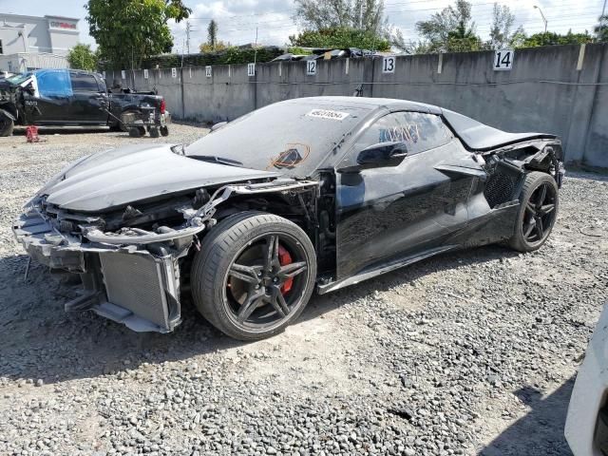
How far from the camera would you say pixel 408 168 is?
11.8ft

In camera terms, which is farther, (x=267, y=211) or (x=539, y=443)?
(x=267, y=211)

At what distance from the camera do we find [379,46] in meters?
25.4

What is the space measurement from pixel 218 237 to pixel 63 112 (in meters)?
11.6

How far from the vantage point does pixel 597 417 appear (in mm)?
1617

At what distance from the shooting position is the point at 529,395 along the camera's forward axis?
2.62m

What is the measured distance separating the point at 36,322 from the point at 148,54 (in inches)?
1010

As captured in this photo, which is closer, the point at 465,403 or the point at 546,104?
the point at 465,403

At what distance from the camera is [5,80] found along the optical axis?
39.2 ft

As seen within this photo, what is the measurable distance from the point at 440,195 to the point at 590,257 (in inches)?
72.5

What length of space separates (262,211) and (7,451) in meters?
1.80

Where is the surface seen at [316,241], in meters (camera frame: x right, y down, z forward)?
(0.08, 0.09, 3.28)

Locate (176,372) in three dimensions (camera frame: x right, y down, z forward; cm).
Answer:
(-68, 77, 270)

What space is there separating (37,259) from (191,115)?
17.5m

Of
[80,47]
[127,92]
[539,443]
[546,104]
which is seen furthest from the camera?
[80,47]

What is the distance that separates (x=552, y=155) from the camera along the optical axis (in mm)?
4812

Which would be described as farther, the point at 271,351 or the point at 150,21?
the point at 150,21

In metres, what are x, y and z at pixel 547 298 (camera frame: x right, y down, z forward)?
(1.79, 0.52, 3.71)

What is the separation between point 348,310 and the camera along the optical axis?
137 inches

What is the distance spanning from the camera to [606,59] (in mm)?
8812

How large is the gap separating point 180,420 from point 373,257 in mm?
1668

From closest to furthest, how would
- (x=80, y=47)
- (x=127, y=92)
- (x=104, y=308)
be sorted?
(x=104, y=308) → (x=127, y=92) → (x=80, y=47)

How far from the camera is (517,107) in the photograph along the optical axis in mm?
10078
